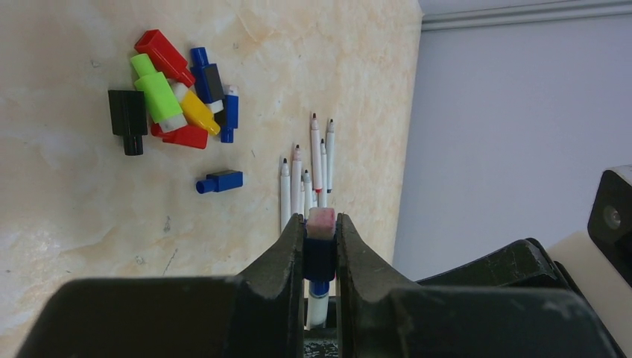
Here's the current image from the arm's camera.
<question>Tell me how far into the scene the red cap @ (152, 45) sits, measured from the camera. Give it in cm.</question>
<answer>16.7</answer>
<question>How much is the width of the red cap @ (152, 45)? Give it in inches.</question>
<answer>0.6</answer>
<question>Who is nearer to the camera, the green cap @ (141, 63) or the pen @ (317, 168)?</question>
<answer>green cap</answer>
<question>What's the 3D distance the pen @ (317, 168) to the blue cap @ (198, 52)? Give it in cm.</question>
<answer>18.4</answer>
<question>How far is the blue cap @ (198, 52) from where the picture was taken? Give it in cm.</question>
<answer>19.7</answer>
